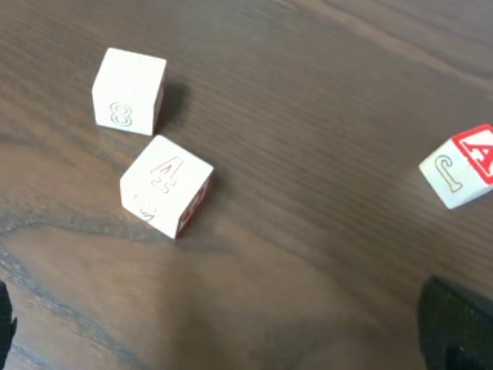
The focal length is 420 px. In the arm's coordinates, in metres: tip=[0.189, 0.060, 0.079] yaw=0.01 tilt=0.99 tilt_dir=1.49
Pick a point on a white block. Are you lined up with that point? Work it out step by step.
White block: at (164, 181)
Where the gripper would land if lowered straight down: (178, 359)
Offset right in the image ≈ -0.011 m
Offset up in the image ≈ 0.064 m
Image right, in the arm's axes = (cos(yaw), sin(yaw)) = (cos(0.01), sin(0.01)) = (1.000, 0.010)
Image up, in the arm's axes = (-sin(yaw), cos(yaw)) = (-0.010, 1.000)
Move = offset right · image right + offset up · image up = -0.011 · (1.000, 0.010) + 0.064 · (-0.010, 1.000) = (-0.012, 0.064) m
Goal = tip + move = (0.189, 0.060) + (-0.012, 0.064) = (0.177, 0.124) m
Length of the move = √((-0.012)² + 0.064²) = 0.065 m
Lined up (within 0.02 m)? 0.065 ≥ 0.02, so no
